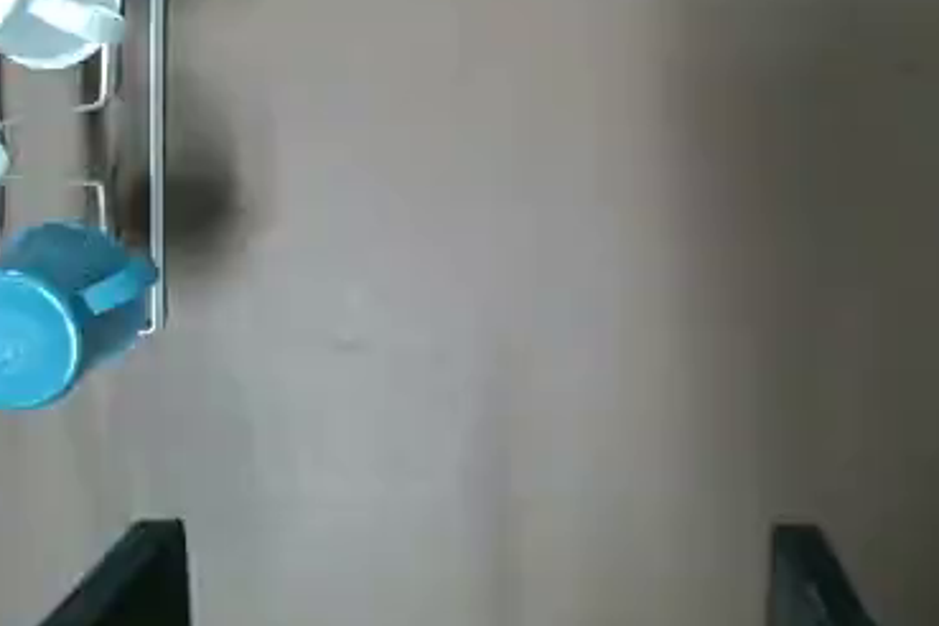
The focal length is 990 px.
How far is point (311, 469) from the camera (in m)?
0.596
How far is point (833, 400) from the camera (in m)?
0.588
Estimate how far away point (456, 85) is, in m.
0.574
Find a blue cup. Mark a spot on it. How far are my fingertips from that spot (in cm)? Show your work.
Where the fingertips would meet: pixel (484, 540), depth: about 15.6 cm
Blue cup: pixel (59, 306), depth: about 42.2 cm
Ahead = object depth - fingertip depth = 42.2 - 15.6 = 26.6 cm
Right of the fingertips: about -19.6 cm
Down from the fingertips: about -1.4 cm
Total distance = sqrt(ahead^2 + right^2 + down^2) = sqrt(26.6^2 + (-19.6)^2 + (-1.4)^2) = 33.1 cm
